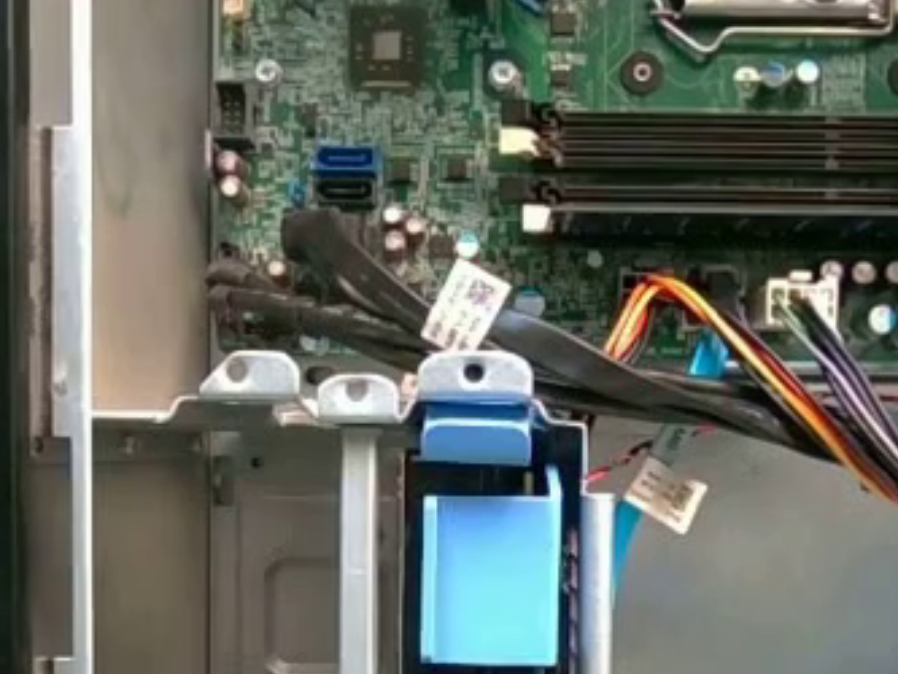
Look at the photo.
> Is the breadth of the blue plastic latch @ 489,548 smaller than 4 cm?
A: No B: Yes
B
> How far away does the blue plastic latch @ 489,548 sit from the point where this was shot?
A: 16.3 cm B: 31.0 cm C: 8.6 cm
A
